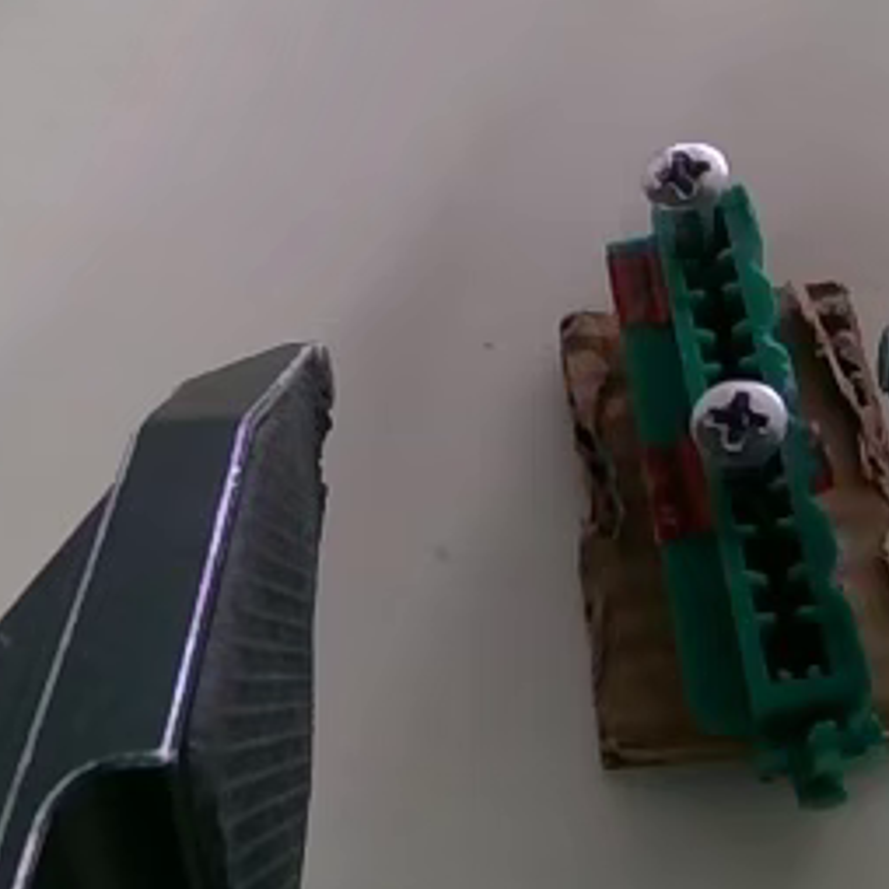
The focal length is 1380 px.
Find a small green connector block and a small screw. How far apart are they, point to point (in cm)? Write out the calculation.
Small green connector block: at (775, 666), depth ~ 9.0 cm
Small screw: at (736, 414), depth ~ 9.5 cm
Difference in the image plane ~ 1.6 cm
Depth difference = 9.5 - 9.0 = 0.5 cm
Distance = sqrt(difference in the image plane**2 + depth difference**2) = sqrt(1.6**2 + 0.5**2) = 1.7 cm
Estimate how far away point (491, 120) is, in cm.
13.2
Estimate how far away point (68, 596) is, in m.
0.067
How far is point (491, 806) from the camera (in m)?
0.099
